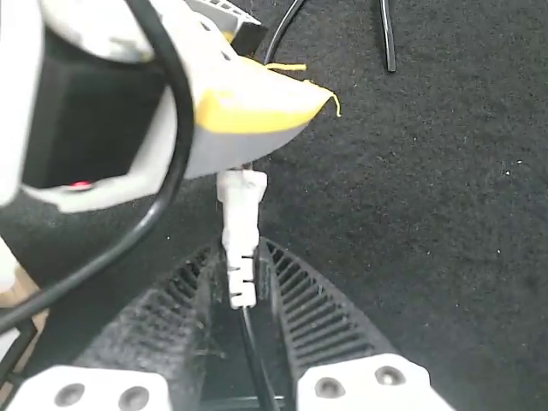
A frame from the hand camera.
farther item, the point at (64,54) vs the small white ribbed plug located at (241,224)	the small white ribbed plug located at (241,224)
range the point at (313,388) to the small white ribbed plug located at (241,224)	6.2 cm
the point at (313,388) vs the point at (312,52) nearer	the point at (313,388)
